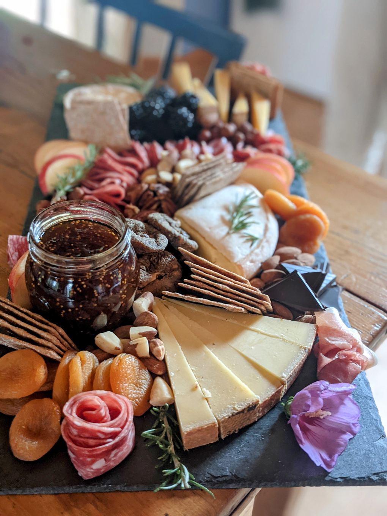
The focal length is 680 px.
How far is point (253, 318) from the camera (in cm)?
45.8
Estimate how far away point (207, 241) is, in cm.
50.5
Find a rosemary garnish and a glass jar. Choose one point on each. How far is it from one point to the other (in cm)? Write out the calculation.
Rosemary garnish: at (169, 456), depth ≈ 40.4 cm
Glass jar: at (82, 276), depth ≈ 40.8 cm
Gap across the image ≈ 12.0 cm
Depth gap = 40.8 - 40.4 = 0.4 cm
Total distance = sqrt(gap across the image^2 + depth gap^2) = sqrt(12.0^2 + 0.4^2) = 12.0 cm
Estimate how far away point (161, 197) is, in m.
0.535
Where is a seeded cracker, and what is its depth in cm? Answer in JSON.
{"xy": [203, 302], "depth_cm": 45.0}
